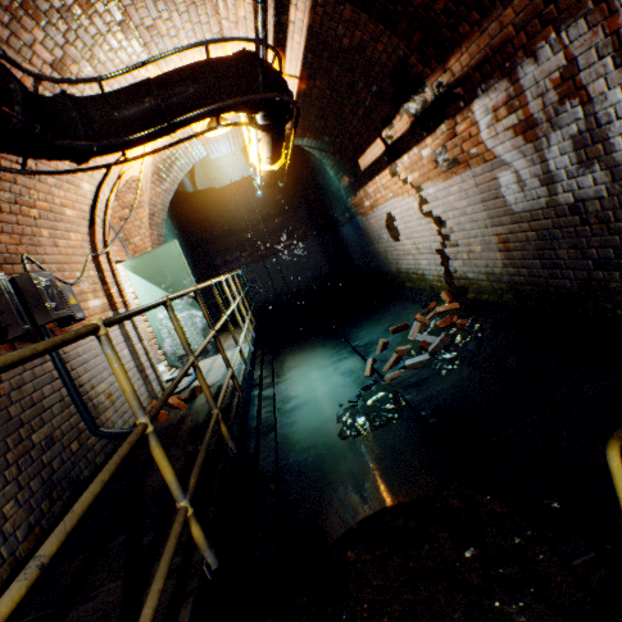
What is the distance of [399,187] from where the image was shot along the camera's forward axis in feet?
21.3

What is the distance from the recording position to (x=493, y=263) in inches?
188

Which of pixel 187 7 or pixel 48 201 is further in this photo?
pixel 48 201

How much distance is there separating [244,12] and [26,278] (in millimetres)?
3608

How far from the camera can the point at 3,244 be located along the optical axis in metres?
3.49

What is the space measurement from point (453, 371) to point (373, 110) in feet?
12.0

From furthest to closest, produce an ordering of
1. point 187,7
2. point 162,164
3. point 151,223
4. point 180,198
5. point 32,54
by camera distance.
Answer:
1. point 180,198
2. point 151,223
3. point 162,164
4. point 187,7
5. point 32,54

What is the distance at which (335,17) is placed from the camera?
4.39 meters

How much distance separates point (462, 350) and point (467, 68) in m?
3.03

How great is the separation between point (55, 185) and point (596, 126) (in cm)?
493

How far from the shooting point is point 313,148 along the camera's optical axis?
351 inches

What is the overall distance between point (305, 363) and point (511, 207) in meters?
5.14

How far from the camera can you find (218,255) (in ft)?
45.2

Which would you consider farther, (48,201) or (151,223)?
(151,223)

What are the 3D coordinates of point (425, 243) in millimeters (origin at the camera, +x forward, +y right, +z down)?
(6463, 1745, -1040)

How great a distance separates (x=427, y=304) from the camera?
22.7 feet

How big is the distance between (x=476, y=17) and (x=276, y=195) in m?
10.9

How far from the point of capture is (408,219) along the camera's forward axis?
6.73 metres

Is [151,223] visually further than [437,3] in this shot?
Yes

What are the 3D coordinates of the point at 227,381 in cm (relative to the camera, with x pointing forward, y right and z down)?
(397, -82, 70)

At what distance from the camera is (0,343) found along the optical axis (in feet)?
10.2

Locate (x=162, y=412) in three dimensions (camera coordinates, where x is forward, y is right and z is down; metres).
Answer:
(4.47, -1.67, 1.13)

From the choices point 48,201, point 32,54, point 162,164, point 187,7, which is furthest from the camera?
point 162,164
